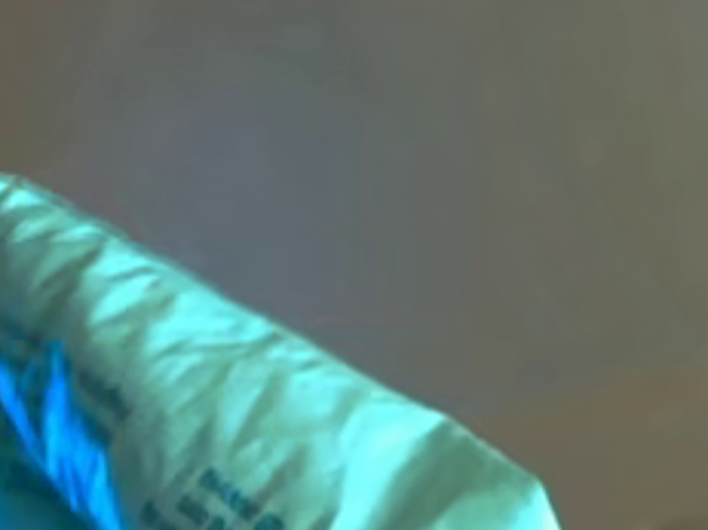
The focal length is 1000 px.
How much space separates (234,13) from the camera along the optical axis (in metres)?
0.204

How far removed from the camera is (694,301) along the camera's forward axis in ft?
0.669

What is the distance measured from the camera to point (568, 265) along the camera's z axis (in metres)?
0.206

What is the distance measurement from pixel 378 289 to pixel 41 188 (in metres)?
0.079

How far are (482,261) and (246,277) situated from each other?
51 millimetres

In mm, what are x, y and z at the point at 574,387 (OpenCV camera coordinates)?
(47, 26, 213)

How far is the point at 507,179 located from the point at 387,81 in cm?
3.1

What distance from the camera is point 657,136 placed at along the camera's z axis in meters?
0.197

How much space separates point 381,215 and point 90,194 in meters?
0.065

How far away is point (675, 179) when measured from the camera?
198 millimetres

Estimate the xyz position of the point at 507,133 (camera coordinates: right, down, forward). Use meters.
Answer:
(0.030, -0.026, 0.201)

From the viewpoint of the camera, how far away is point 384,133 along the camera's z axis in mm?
205

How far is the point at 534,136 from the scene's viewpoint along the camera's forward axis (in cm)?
20.1

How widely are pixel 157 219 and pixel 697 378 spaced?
4.71 inches

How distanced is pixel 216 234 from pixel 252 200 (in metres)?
0.012

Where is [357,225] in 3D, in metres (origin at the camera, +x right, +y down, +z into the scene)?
(0.000, -0.008, 0.212)

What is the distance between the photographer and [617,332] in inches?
8.20

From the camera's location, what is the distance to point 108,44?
0.690 ft
